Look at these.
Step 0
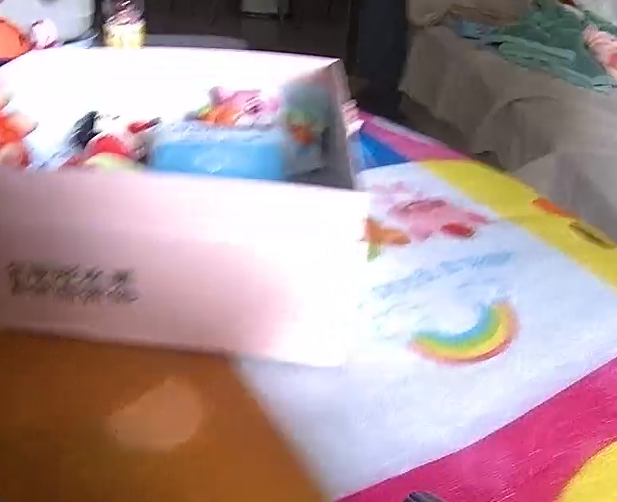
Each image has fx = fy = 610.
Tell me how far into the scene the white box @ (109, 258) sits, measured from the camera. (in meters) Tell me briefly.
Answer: Maybe 0.195 meters.
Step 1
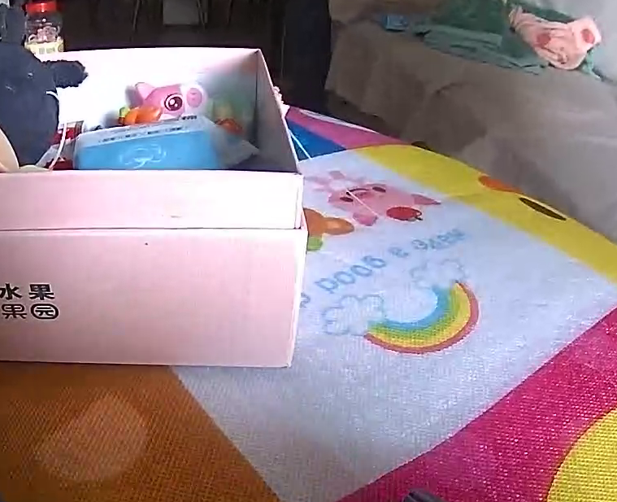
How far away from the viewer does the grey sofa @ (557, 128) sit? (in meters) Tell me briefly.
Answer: Roughly 0.890 meters from the viewpoint.
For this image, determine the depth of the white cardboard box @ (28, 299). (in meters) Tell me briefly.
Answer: I'd say 0.170 meters.
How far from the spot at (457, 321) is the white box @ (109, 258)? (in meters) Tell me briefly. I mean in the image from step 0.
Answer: Roughly 0.142 meters.
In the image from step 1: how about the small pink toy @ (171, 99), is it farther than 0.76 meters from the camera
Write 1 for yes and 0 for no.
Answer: 0
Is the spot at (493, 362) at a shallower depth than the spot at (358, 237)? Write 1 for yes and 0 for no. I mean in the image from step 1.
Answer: 1
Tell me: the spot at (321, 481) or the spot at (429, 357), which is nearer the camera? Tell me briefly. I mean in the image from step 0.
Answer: The spot at (321, 481) is closer.
